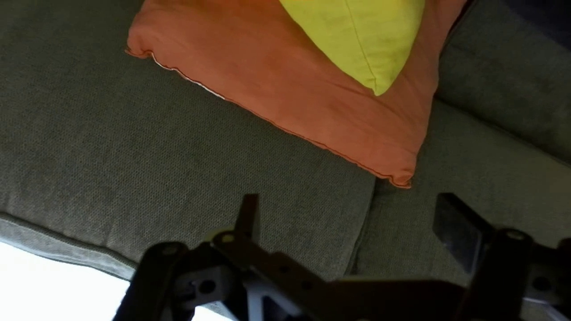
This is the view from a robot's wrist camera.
Question: Give the depth of the yellow pillow @ [361, 40] relative to the camera. [m]
Answer: 0.285m

Question: From the camera's point of view, is the orange pillow @ [285, 88] more than 0.3m away?
Answer: Yep

Question: Give me the depth of the point at [159, 154]. [m]
Answer: 0.409m

Question: Along the viewing direction, how far away is the point at [349, 165]? [m]
Answer: 0.483m

